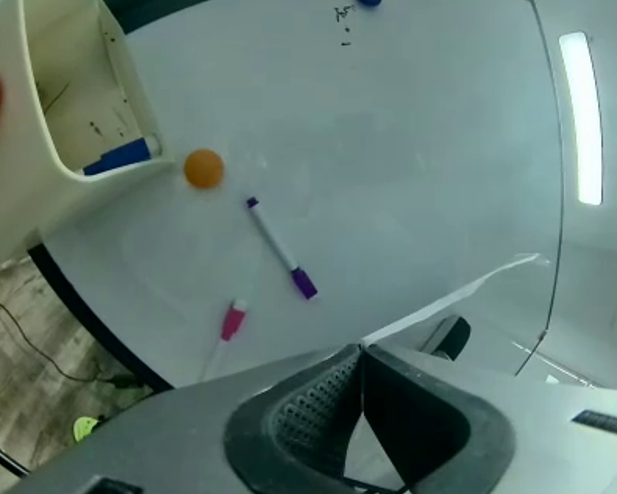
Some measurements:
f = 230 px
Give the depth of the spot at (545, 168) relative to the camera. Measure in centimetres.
34.7 cm

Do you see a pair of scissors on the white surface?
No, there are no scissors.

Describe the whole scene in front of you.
Your dark gripper is above a shiny white surface with markers and an orange item on it. A white container at the upper left has a blue marker inside, and a thin pale strip stretches from near your gripper tips toward the right. Wood-look flooring shows at the lower left, and a bright light is at the upper right.

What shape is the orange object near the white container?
Round

